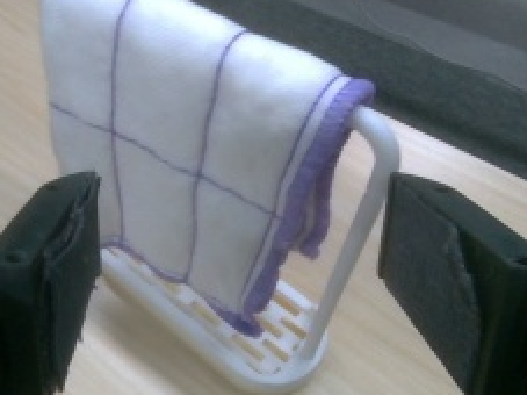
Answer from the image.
Question: In the real world, how wide is the cloth at pixel (168,147), in millimeters?
Answer: 131 millimetres

